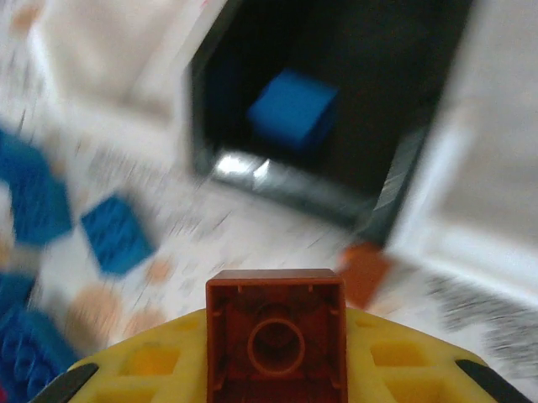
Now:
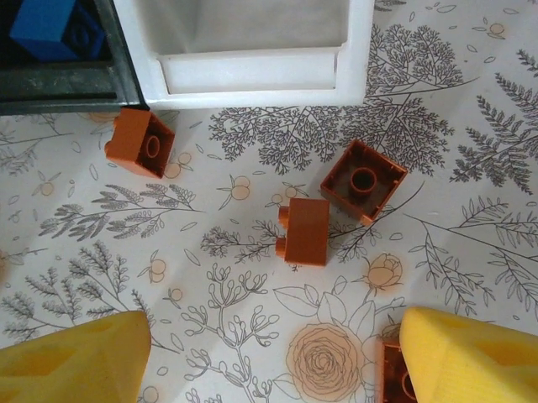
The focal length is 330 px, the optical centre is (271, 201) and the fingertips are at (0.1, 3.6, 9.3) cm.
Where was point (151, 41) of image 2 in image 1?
[437, 213]
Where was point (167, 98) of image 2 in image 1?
[421, 258]
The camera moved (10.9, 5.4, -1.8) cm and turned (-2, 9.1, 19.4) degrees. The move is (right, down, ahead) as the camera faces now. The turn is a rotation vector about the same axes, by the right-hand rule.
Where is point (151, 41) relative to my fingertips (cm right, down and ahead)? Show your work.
In image 1: (437, 213)
Lens distortion: small
Corrected for the turn = (437, 213) rotated by (2, -9.1, -19.4) degrees = (370, 157)
Parallax in x = 370 - 151 = 219 px
Pixels from centre = 370 - 271 = 99 px
Depth = (focal length · move right - pixels from centre · move ahead) / parallax = (330 · 10.9 - 99 · (-1.8)) / 219 = (3597 - (-178.2)) / 219 = 3775.2 / 219 = 17.2 cm
Right of the camera ≈ -6.4 cm
Down from the camera ≈ -8.5 cm
Offset = (right, down, depth) - fingertips = (-6.4, -8.5, 17.2) - (0.1, 3.6, 9.3) = (-6.5, -12.1, 7.9) cm
Would the fingertips close on that exact spot? no
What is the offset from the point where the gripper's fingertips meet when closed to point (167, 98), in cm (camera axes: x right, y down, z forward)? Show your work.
In image 1: (421, 258)
Lens distortion: small
Corrected for the turn = (421, 258) rotated by (2, -9.1, -19.4) degrees = (370, 202)
Parallax in x = 370 - 167 = 203 px
Pixels from centre = 370 - 271 = 99 px
Depth = (focal length · move right - pixels from centre · move ahead) / parallax = (330 · 10.9 - 99 · (-1.8)) / 203 = (3597 - (-178.2)) / 203 = 3775.2 / 203 = 18.6 cm
Right of the camera = (x - centre x) · depth / focal length = (167 - 271) · 18.6 / 330 = -5.9 cm
Down from the camera = (y - centre y) · depth / focal length = (98 - 201) · 18.6 / 330 = -5.8 cm
Offset = (right, down, depth) - fingertips = (-5.9, -5.8, 18.6) - (0.1, 3.6, 9.3) = (-6.0, -9.4, 9.3) cm
Would the fingertips close on that exact spot? no
